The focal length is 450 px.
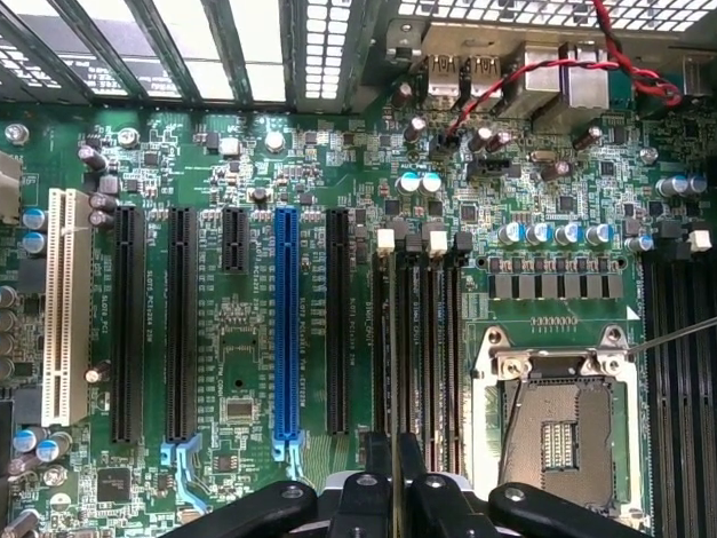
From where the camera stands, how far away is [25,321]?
0.558 ft

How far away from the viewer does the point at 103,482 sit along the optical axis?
0.171 meters

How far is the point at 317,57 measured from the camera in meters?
0.149

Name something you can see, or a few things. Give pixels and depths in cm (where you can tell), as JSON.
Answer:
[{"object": "ram", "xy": [392, 340]}, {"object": "empty processor socket", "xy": [560, 419], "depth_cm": 19.3}]

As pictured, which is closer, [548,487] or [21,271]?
[21,271]

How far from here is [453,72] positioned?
184mm

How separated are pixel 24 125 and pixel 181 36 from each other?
88mm

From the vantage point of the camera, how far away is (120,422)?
0.550ft

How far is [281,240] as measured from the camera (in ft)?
0.583

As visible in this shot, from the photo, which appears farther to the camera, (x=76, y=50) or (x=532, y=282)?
(x=532, y=282)

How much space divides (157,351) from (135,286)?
27 mm

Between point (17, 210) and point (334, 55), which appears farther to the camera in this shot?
point (17, 210)

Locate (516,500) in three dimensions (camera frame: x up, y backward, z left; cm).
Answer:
(-5.1, -9.8, -3.5)

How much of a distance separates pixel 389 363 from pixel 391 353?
0.011m

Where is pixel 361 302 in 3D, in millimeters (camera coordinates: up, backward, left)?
(-14, -188, -1)

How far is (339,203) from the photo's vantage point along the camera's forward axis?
0.191m

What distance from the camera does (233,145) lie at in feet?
0.607

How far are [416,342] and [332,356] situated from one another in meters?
0.036
